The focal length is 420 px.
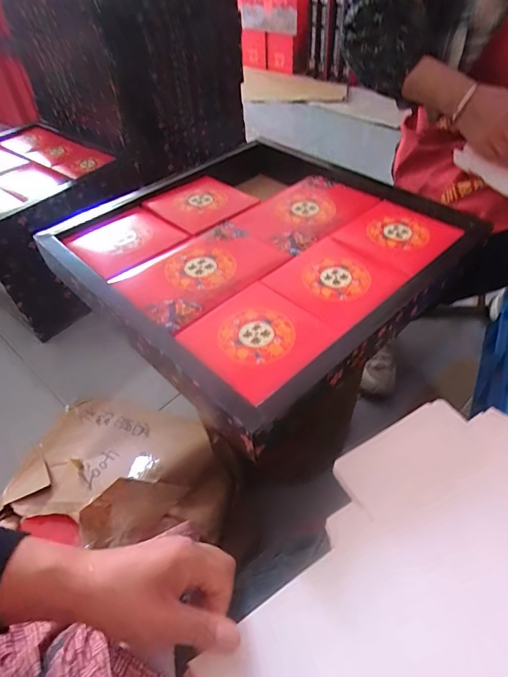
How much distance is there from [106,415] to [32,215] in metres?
0.51

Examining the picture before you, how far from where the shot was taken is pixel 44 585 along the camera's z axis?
0.26m

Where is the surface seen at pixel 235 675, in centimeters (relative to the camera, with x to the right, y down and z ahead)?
(-1.2, 22.4, 27.8)

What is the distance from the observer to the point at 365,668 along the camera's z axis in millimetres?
279

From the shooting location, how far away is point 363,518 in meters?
0.33

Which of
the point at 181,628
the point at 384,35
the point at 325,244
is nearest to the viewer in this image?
the point at 181,628

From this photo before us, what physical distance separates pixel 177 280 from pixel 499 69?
0.65 meters

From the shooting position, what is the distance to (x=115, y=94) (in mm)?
1114

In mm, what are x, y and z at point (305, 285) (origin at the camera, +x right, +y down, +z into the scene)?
(60, -62, 487)

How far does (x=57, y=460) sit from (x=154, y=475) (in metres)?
0.19

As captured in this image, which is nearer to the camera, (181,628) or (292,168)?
(181,628)

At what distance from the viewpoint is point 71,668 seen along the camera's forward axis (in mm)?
308

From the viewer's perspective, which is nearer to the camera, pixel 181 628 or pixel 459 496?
pixel 181 628

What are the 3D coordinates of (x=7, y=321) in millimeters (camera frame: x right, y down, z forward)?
(-734, -51, 1247)

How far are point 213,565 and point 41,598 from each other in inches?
4.34

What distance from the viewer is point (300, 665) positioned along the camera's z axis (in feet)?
0.93

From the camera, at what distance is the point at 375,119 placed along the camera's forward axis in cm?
256.3

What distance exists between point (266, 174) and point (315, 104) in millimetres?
2090

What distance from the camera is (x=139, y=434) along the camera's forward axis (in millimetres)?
707

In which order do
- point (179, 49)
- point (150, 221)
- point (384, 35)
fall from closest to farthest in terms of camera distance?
1. point (150, 221)
2. point (384, 35)
3. point (179, 49)

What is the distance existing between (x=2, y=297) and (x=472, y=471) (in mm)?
1288

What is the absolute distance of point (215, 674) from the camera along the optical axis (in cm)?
27.7

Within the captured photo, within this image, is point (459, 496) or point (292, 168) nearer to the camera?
point (459, 496)
